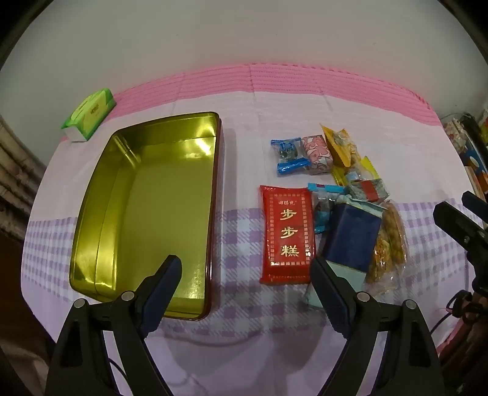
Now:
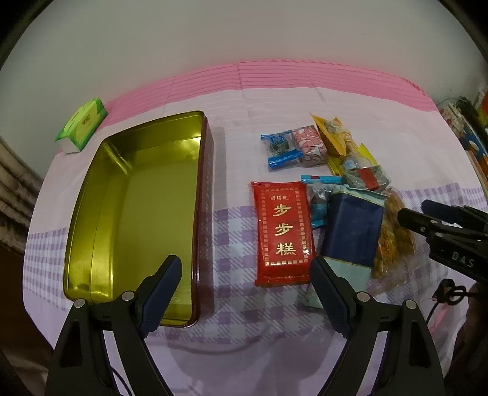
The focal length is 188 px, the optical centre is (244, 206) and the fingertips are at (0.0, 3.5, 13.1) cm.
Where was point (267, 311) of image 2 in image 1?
[269, 307]
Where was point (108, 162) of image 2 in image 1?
[117, 154]
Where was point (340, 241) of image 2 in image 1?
[340, 247]
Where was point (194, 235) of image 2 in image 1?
[208, 234]
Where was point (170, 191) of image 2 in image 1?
[181, 188]
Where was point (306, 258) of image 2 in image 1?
[308, 260]
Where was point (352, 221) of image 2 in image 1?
[352, 229]
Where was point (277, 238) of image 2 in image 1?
[282, 240]
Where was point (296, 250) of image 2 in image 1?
[300, 253]
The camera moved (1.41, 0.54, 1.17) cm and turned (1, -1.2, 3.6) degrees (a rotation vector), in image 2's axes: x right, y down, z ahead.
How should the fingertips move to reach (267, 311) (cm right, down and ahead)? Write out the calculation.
Same point in image 1: (269, 307)
Lens distortion: too large to triangulate
Depth: about 15.2 cm
Right of the camera: about 2.1 cm
Down from the camera: about 9.6 cm
Offset = (right, down, depth) - fingertips = (2.1, 9.6, 15.2) - (0.0, 3.5, 13.1) = (2.1, 6.1, 2.1) cm
If I closed now, would that point be between the fingertips? no
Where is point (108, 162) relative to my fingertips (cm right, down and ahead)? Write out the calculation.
Same point in image 1: (117, 154)
Lens distortion: too large to triangulate
Depth: about 22.7 cm
Right of the camera: about -20.9 cm
Down from the camera: about -6.8 cm
Offset = (right, down, depth) - fingertips = (-20.9, -6.8, 22.7) - (0.0, 3.5, 13.1) = (-20.9, -10.3, 9.6) cm
If I closed now, would that point be between the fingertips? no
